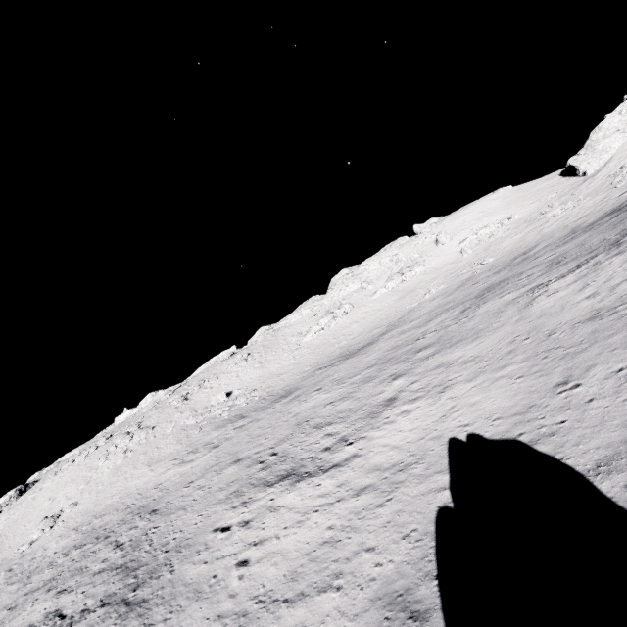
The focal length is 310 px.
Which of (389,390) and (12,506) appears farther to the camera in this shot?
(12,506)

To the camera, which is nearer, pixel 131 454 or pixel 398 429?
pixel 398 429

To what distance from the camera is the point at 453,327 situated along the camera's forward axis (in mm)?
25719

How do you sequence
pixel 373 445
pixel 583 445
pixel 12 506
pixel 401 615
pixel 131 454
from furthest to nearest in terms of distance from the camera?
pixel 12 506 > pixel 131 454 > pixel 373 445 > pixel 583 445 > pixel 401 615

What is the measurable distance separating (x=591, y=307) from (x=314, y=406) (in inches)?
771

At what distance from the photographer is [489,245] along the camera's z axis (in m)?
52.1

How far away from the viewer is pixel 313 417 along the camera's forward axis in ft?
80.1

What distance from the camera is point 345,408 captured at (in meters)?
23.1

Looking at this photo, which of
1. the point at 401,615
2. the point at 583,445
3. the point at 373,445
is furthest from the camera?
the point at 373,445

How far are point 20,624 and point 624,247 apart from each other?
4000 centimetres

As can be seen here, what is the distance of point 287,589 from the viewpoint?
35.4 ft

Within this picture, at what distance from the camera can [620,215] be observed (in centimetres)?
2702

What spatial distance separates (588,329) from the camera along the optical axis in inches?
564

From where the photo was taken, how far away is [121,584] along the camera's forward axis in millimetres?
15617

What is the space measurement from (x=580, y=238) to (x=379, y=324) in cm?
2556

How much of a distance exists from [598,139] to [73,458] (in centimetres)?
10082

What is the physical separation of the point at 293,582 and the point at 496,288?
92.0 ft

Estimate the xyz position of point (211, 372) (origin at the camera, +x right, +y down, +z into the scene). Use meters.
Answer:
(-19.23, 11.13, 58.88)

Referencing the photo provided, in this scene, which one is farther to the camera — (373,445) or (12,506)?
(12,506)

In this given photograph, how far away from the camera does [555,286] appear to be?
67.3ft

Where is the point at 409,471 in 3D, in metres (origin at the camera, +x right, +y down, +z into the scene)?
(4.07, 6.73, 13.34)

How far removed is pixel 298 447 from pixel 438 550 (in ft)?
42.5

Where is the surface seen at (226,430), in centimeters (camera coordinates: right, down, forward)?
(-970, 1309, 3506)
